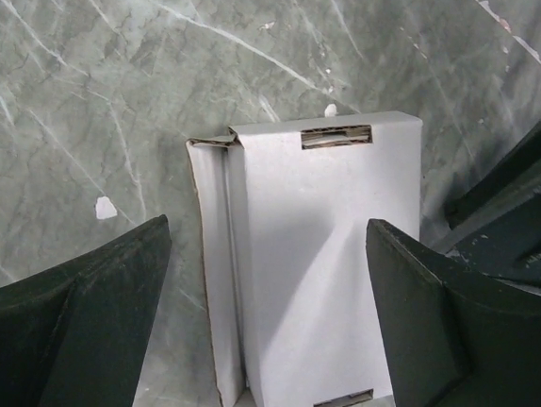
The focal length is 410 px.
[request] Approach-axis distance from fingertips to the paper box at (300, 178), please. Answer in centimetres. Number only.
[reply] 2
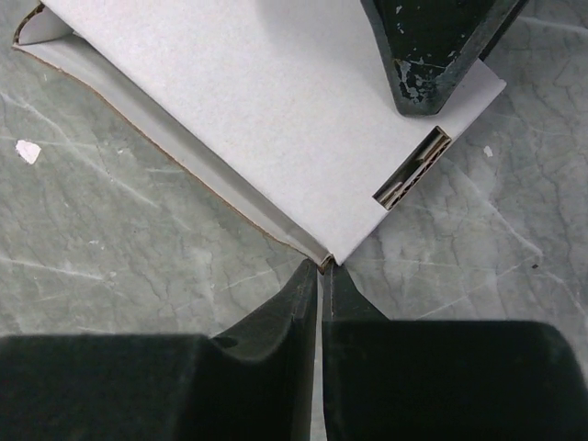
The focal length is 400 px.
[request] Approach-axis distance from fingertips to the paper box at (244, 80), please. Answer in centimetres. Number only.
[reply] 3
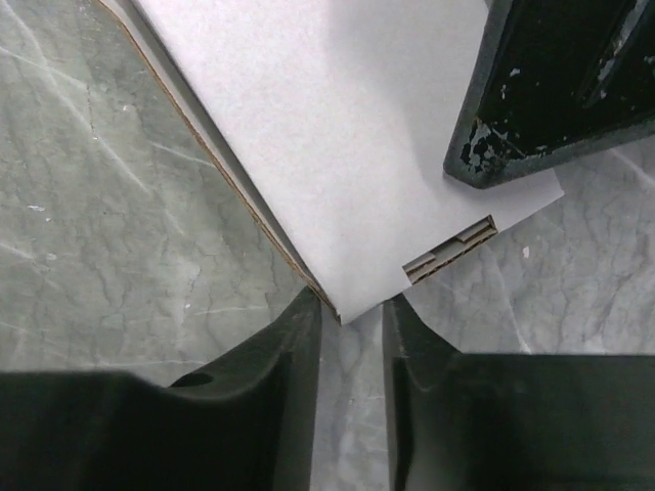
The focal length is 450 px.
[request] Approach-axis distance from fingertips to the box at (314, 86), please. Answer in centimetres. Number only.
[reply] 2
